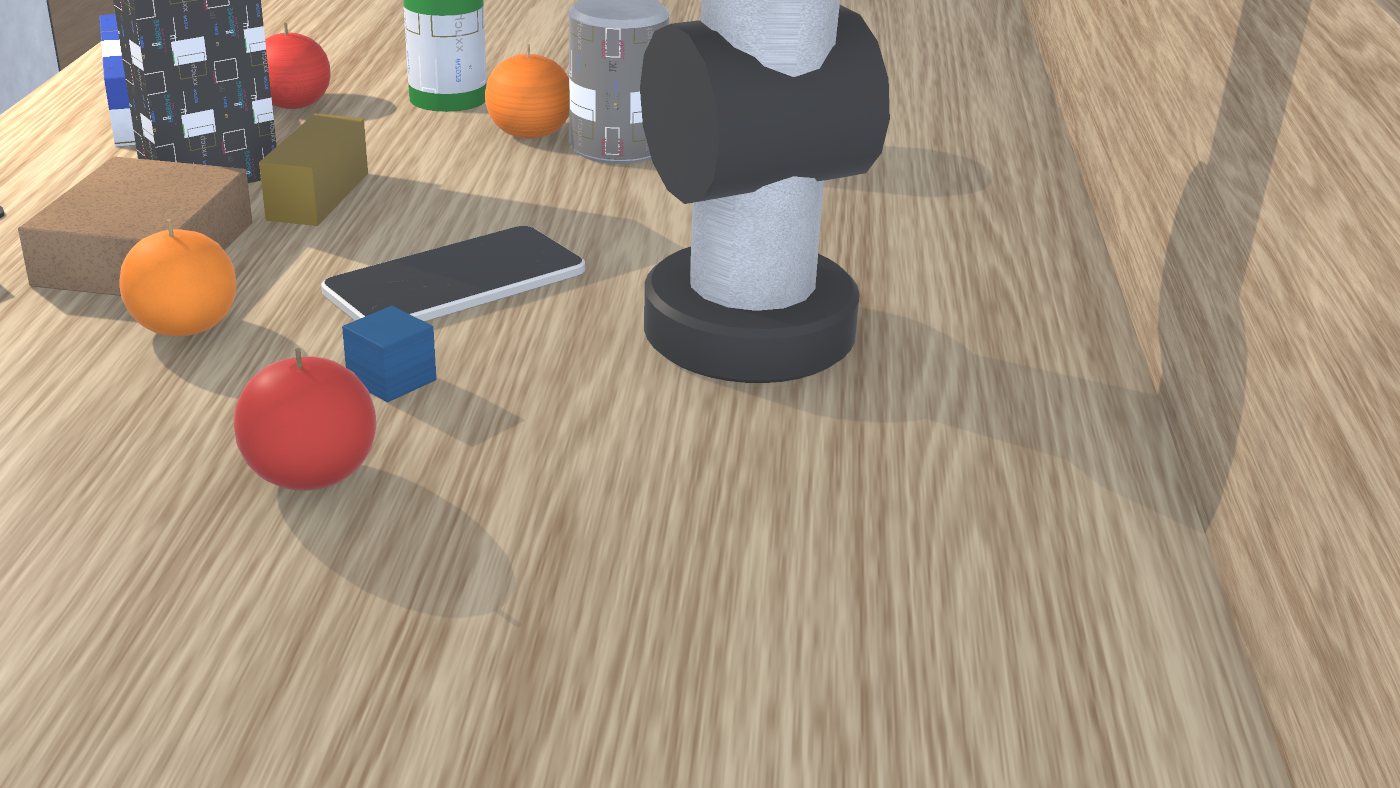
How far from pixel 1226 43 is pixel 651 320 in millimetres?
346

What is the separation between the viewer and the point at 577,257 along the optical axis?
1005 mm

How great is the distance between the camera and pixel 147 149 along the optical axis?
107.0cm

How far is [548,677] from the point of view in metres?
0.663

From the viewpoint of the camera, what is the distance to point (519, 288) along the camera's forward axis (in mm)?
972

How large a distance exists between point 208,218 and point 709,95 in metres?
0.366

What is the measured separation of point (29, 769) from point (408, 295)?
0.410 metres

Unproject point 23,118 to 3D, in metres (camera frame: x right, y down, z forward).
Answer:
(-0.525, -0.214, 1.207)

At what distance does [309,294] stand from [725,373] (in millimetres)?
274

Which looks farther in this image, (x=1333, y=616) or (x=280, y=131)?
(x=280, y=131)

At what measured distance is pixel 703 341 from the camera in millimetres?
878

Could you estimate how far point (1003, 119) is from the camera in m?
1.281

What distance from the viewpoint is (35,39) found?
66.78 inches

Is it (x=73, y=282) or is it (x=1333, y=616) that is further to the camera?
(x=73, y=282)

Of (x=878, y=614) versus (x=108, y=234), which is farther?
(x=108, y=234)

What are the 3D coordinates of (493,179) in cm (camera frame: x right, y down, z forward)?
(-15.1, -15.6, 113.4)

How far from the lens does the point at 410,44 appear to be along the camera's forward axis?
123.6cm
